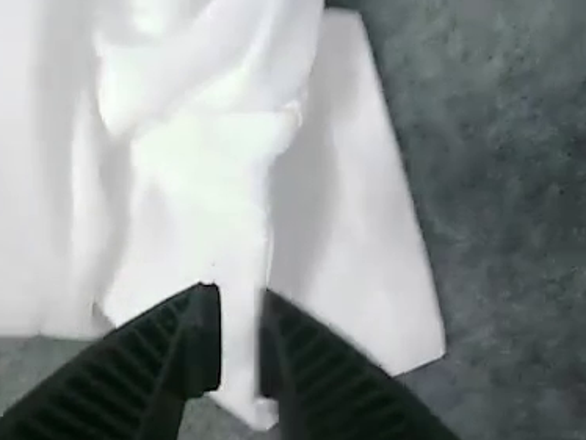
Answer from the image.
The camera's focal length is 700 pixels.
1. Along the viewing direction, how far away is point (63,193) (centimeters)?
About 18.3 cm from the camera.
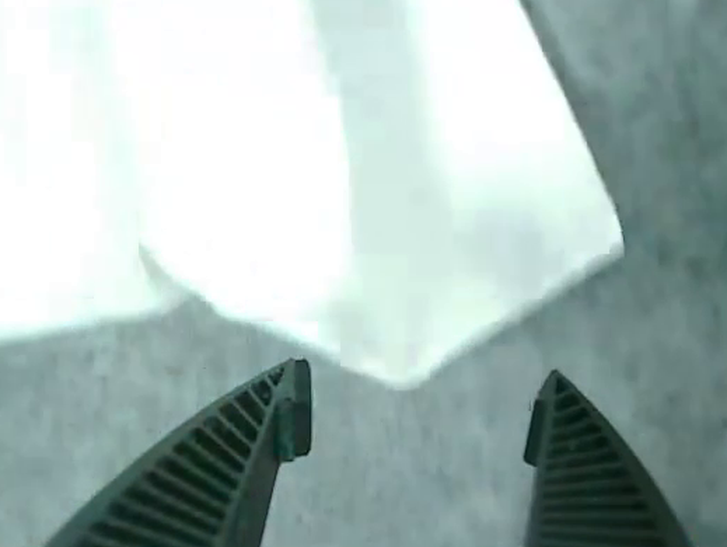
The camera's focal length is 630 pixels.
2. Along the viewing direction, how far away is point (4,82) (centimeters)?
About 14.1 cm from the camera.
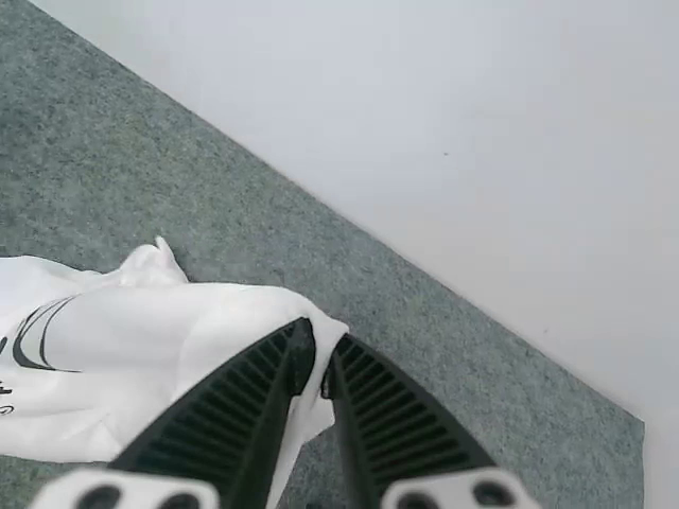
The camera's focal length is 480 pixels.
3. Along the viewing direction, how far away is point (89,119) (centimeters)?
About 39.3 cm from the camera.
